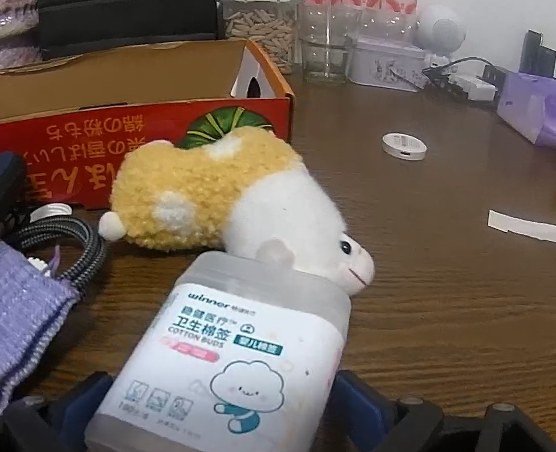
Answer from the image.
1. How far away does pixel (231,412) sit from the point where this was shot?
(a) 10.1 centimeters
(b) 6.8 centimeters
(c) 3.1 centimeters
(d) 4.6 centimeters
a
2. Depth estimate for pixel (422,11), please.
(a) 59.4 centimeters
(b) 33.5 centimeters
a
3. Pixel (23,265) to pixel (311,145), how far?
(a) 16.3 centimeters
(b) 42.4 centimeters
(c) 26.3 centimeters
c
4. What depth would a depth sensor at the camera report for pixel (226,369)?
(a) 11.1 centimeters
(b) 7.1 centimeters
a
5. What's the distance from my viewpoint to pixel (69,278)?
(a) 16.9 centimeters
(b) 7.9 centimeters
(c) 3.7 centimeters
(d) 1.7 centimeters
a
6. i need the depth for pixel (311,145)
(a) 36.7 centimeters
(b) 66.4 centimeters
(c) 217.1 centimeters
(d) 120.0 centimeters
a
